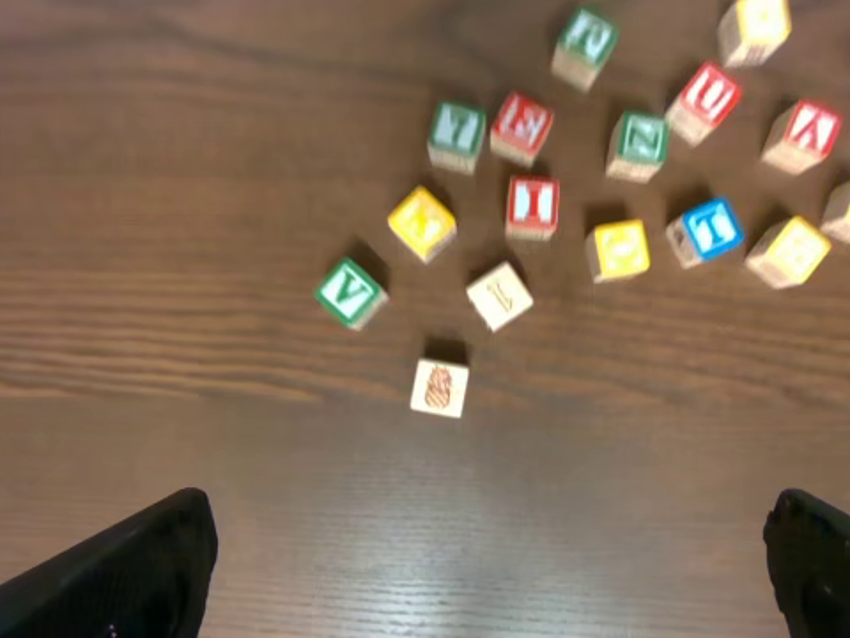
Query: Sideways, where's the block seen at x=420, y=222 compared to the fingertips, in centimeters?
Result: Approximately 3.9 cm to the left.
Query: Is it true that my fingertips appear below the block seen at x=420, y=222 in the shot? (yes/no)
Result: Yes.
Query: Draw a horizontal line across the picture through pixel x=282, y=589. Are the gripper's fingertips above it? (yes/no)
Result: Yes.
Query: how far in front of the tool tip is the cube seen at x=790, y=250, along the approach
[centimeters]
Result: 26.4 cm from the fingertips.
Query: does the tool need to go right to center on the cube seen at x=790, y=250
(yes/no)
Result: Yes
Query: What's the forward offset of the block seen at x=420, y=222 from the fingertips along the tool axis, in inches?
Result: It's 10.5 in.
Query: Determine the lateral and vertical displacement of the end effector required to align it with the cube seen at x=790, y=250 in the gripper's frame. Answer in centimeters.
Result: It's 18.7 cm to the right and 4.5 cm down.
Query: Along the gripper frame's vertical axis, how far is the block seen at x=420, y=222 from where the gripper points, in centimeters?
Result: Move 2.8 cm down.
